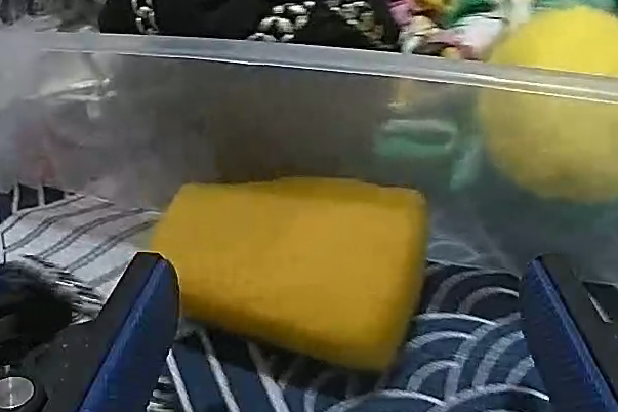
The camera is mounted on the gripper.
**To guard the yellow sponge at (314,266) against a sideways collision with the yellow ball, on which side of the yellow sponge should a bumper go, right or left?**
right

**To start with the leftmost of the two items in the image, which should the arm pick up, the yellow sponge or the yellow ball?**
the yellow sponge

